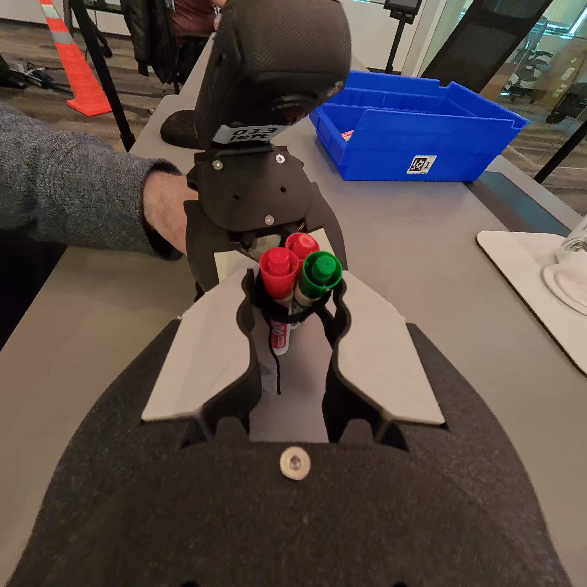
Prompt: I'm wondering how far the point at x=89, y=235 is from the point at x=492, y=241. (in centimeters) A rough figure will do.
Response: ~48 centimeters

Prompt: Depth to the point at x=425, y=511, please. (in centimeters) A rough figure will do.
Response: ~4 centimeters

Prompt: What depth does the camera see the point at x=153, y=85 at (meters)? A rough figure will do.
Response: ~2.65 meters

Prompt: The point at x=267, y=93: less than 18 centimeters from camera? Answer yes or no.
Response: yes

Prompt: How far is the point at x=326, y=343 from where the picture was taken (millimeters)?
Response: ~224 millimeters

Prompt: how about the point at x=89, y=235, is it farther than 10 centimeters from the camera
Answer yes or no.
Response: yes

